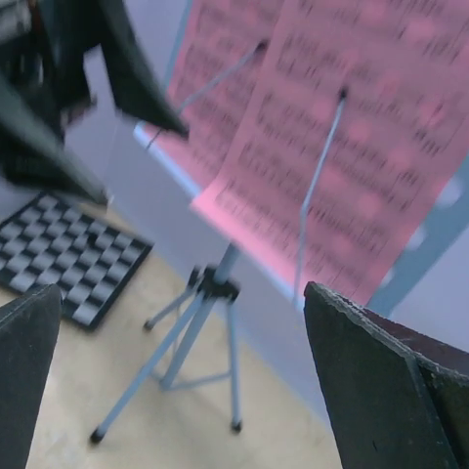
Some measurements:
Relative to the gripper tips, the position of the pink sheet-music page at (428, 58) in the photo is higher.
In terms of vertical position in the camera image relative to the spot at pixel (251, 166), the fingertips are further down.
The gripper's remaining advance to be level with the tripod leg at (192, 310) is 25.0 cm.
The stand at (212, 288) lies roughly 42.7 cm from the fingertips.
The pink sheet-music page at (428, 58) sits 28.1 cm from the gripper's fingertips.
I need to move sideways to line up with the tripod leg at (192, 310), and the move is 1.4 cm right.
